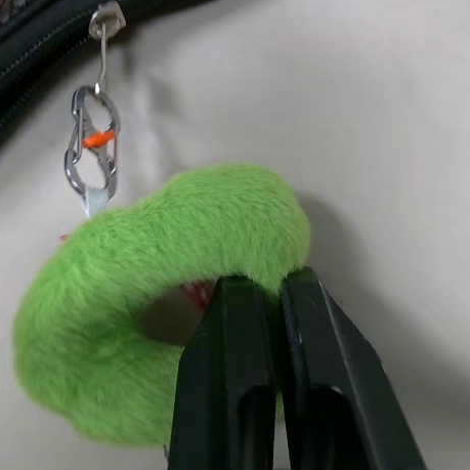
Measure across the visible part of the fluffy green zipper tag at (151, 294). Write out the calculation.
Real span ≈ 6.9 cm
Edge pixels: (60, 414), (249, 165)
Span in pixels = √((249 - 60)² + (414 - 165)²) = 313 px
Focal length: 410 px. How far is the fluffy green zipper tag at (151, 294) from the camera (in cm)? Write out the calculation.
Distance = focal length · real span / span in pixels = 410 · 6.9 / 313 = 9.0 cm
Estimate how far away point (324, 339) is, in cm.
6.7
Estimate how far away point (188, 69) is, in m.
0.128
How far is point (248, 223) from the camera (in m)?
0.084
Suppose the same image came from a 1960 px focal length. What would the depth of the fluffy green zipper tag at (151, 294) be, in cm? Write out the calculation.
Distance = focal length · real span / span in pixels = 1960 · 6.9 / 313 = 43.2 cm
